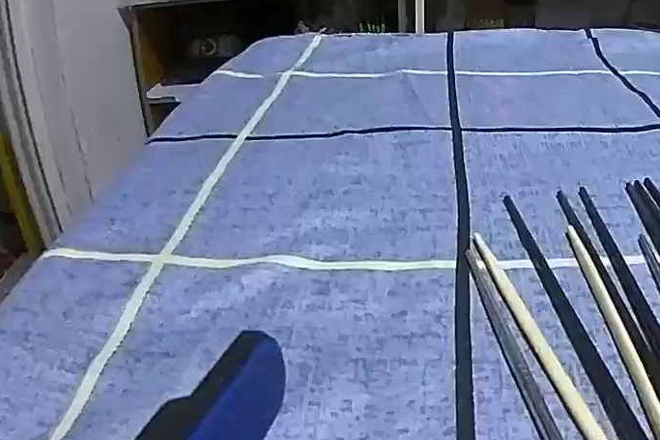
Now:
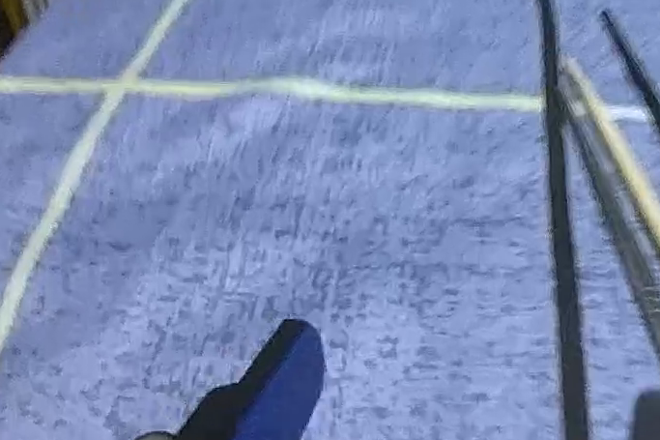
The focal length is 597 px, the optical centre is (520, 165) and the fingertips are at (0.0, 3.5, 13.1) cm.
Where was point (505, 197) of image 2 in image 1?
[426, 321]
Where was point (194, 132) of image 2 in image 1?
[217, 289]
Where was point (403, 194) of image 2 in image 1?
[358, 323]
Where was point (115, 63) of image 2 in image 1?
[154, 244]
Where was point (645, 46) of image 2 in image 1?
[536, 218]
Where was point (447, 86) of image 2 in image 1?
[390, 257]
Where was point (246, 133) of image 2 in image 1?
[253, 290]
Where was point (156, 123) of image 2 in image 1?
[189, 283]
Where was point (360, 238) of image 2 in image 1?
[330, 348]
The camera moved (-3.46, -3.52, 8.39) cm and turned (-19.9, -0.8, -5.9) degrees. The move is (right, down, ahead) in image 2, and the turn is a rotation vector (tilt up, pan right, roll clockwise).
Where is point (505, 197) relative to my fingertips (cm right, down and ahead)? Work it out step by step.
Same point in image 1: (426, 321)
Lens distortion: small
Without the rotation = (426, 321) rotated by (19.9, 0.8, 5.9) degrees = (432, 101)
Disparity in y = 101 - 197 = -96 px
Pixels from centre = 101 - 165 = -64 px
Depth = (focal length × move down - pixels from centre × move ahead) / disparity = (597 × (-3.52) - (-64) × 8.39) / (-96) = (-2101.44 - (-536.96)) / (-96) = -1564.48 / (-96) = 16.3 cm
Right of the camera = (x - centre x) × depth / focal length = (505 - 520) × 16.3 / 597 = -0.4 cm
Down from the camera = (y - centre y) × depth / focal length = (197 - 165) × 16.3 / 597 = 0.9 cm
From the fingertips = (right, down, depth) - fingertips = (-0.4, 0.9, 16.3) - (0.0, 3.5, 13.1) = (-0.4, -2.6, 3.2) cm
Between the fingers? no
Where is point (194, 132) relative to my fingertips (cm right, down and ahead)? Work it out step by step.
Same point in image 1: (217, 289)
Lens distortion: too large to triangulate
Estimated depth ≈ 17.3 cm
Right of the camera ≈ -10.6 cm
Down from the camera ≈ -1.1 cm
From the fingertips = (right, down, depth) - fingertips = (-10.6, -1.1, 17.3) - (0.0, 3.5, 13.1) = (-10.6, -4.6, 4.2) cm
Between the fingers? no
